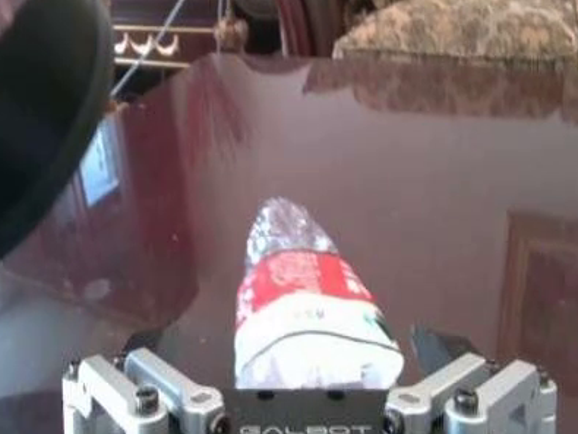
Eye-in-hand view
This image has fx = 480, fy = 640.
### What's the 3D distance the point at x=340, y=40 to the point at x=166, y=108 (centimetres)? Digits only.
64.4

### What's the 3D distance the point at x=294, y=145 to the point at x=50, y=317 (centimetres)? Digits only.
31.3

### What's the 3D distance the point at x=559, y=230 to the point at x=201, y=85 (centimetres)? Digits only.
55.5

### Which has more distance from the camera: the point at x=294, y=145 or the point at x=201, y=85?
point at x=201, y=85

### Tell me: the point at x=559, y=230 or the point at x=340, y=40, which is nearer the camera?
point at x=559, y=230

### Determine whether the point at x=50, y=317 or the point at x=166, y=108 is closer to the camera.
point at x=50, y=317

